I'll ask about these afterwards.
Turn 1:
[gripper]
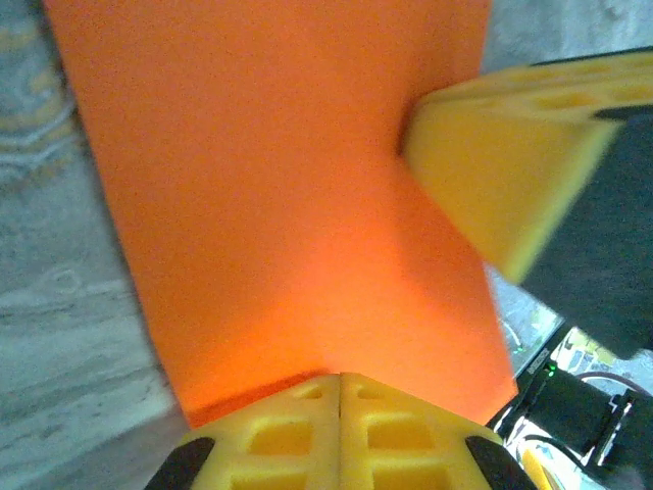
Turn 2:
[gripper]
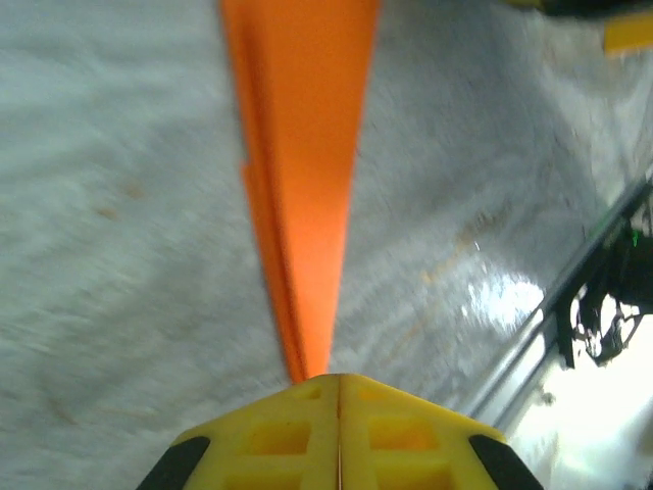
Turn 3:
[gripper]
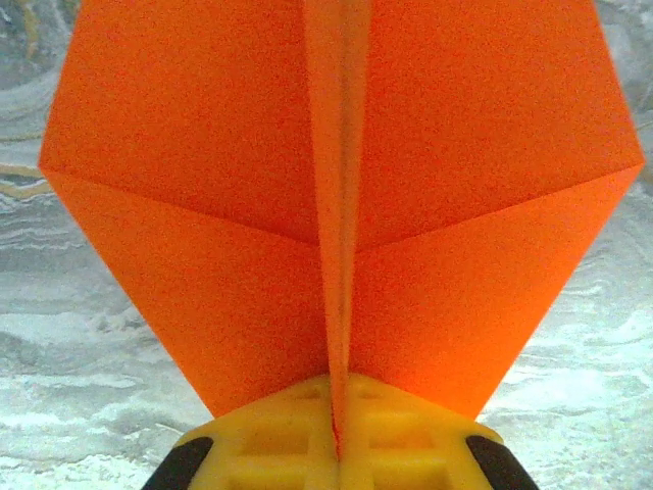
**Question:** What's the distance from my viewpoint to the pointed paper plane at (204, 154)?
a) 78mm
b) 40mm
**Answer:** a)

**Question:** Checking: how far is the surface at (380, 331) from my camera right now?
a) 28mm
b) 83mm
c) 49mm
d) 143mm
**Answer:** b)

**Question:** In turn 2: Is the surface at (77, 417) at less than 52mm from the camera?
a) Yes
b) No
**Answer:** b)

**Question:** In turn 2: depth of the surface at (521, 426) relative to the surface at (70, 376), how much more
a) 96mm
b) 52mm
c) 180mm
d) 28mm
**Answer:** c)

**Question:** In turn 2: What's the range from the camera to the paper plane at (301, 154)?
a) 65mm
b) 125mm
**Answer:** b)

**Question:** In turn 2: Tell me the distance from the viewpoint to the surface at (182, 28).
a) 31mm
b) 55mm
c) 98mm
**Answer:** c)

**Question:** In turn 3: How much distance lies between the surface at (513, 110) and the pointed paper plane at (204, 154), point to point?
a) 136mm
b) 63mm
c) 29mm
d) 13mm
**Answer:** b)

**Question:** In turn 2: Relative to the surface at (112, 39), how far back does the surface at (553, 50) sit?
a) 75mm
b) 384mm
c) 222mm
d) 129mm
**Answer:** d)

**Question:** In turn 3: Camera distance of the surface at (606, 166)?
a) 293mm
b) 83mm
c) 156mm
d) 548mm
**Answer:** b)

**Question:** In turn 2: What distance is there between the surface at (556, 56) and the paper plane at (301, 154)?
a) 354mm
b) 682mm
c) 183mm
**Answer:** c)

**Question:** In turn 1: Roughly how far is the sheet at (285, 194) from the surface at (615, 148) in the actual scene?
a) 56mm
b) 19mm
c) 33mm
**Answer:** a)

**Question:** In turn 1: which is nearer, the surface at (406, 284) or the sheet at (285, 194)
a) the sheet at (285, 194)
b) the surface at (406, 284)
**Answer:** a)

